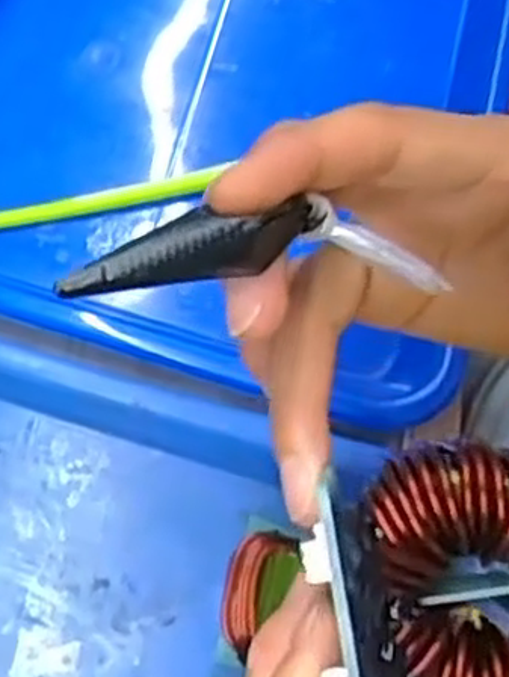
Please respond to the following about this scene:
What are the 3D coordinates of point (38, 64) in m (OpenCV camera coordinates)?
(-0.092, -0.117, 0.391)

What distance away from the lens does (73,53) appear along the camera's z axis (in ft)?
1.294

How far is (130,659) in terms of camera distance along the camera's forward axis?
1.120 feet

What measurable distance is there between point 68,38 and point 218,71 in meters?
0.067

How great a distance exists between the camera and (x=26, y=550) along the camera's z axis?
0.346 meters

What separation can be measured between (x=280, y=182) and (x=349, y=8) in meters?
0.269

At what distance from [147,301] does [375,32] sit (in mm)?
161

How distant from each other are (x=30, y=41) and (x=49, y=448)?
17.3 cm

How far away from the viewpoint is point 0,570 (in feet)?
1.126

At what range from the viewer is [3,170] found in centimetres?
37.6

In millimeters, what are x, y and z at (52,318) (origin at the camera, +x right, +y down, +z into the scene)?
(-72, -7, 341)

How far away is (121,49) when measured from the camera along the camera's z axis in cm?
39.3

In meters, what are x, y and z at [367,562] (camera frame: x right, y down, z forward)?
(0.018, 0.036, 0.175)

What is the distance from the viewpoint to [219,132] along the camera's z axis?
1.280 feet

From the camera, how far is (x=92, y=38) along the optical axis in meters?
0.395

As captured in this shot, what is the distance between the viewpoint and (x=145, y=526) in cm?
35.0

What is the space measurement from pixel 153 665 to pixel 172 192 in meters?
0.168
